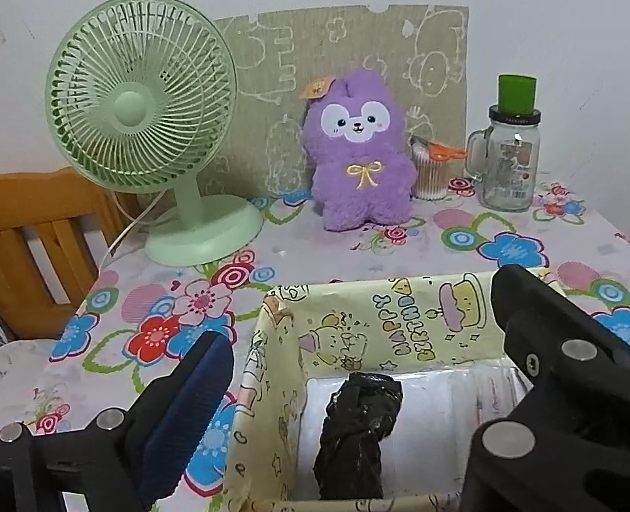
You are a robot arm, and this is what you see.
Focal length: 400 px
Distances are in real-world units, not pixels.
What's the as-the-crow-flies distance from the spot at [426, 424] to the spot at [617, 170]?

0.691 m

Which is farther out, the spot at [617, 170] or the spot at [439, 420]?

the spot at [617, 170]

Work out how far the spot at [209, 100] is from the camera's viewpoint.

0.377 m

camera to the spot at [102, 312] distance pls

0.426 m

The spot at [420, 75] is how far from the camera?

0.544 m

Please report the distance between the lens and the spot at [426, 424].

0.255 m

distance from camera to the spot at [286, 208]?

0.595 m

